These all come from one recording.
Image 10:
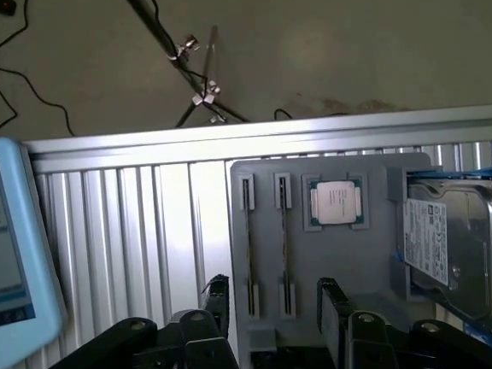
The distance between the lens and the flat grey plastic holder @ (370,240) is 13.7 inches.
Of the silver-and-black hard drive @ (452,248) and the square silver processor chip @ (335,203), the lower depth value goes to the silver-and-black hard drive.
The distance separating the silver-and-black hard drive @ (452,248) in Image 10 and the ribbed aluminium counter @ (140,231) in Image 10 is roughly 11.4 inches.
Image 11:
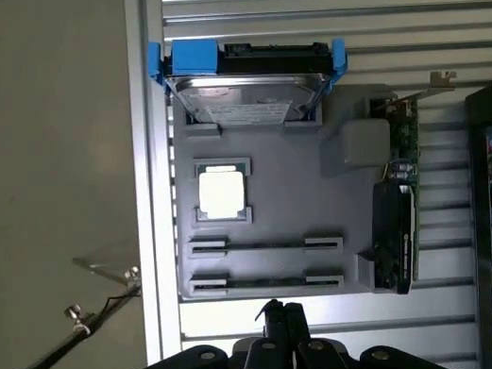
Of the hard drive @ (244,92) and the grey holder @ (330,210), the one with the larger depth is the grey holder.
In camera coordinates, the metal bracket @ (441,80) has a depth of 9.8 inches.
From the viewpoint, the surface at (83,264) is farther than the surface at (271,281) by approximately 33.7 inches.
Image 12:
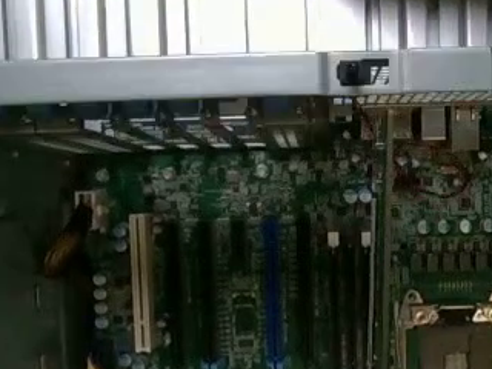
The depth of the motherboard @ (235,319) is 15.1 inches.
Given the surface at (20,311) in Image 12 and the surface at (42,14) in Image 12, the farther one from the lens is the surface at (42,14) in Image 12.
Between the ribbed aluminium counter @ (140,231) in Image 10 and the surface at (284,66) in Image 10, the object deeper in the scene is the surface at (284,66) in Image 10.
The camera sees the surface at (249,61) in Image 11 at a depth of 8.8 inches.
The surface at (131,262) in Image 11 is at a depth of 47.6 inches.
